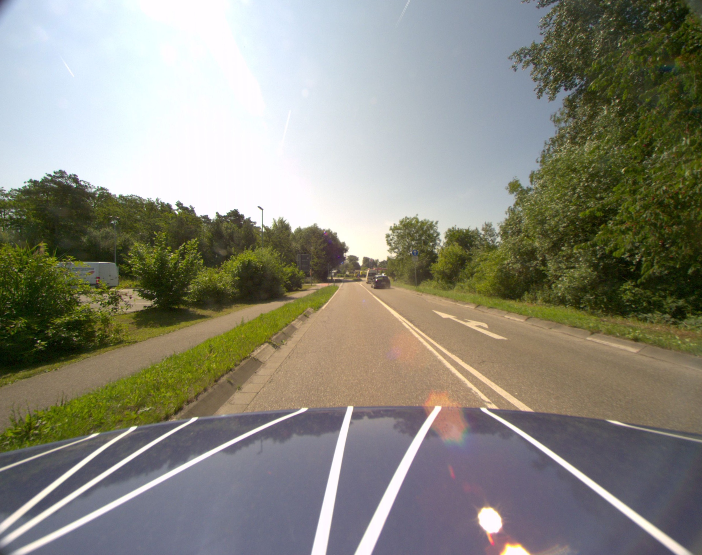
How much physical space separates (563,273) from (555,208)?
2.73 meters

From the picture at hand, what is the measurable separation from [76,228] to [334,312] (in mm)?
71618

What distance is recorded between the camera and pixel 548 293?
1155 centimetres

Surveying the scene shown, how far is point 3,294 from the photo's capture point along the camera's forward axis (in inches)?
243

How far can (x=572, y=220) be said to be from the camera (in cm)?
1153

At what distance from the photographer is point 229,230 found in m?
60.2

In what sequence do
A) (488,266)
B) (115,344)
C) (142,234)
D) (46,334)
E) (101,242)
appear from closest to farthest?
(46,334) < (115,344) < (488,266) < (101,242) < (142,234)

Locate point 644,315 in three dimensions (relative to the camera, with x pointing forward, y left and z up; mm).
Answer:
(7735, -8740, -1136)

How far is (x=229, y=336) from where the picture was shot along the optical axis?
7518 mm

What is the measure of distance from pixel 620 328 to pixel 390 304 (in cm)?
853

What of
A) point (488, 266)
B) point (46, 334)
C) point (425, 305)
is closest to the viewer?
point (46, 334)

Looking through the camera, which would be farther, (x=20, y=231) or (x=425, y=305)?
(x=20, y=231)

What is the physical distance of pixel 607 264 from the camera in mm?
9066

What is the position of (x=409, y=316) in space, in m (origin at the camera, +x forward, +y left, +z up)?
(9.84, -2.20, -1.48)

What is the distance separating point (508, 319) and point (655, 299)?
4276 millimetres

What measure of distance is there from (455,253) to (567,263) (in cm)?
1372

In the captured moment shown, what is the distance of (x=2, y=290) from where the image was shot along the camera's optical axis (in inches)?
240

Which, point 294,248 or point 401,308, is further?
point 294,248

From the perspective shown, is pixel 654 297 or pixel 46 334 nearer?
pixel 46 334

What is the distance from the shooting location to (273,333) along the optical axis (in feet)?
22.3

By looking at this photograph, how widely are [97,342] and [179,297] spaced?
472 centimetres

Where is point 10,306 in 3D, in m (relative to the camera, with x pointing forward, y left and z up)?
(6.06, 7.96, -0.67)

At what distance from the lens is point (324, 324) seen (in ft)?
28.9
